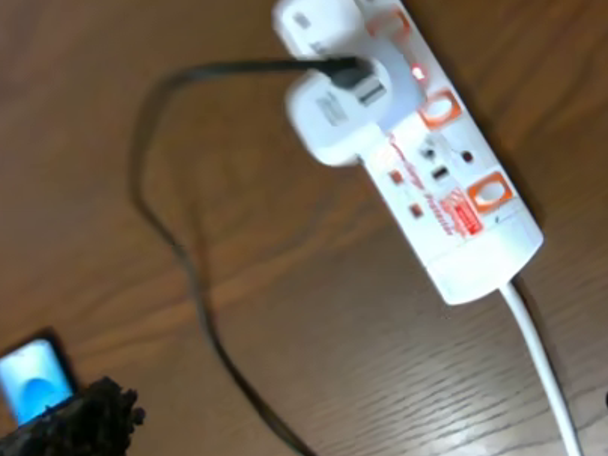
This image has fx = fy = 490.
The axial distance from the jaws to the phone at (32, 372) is 24 centimeters.
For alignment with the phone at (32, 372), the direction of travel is left.
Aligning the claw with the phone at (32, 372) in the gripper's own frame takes 27 centimeters to the left and 21 centimeters down.
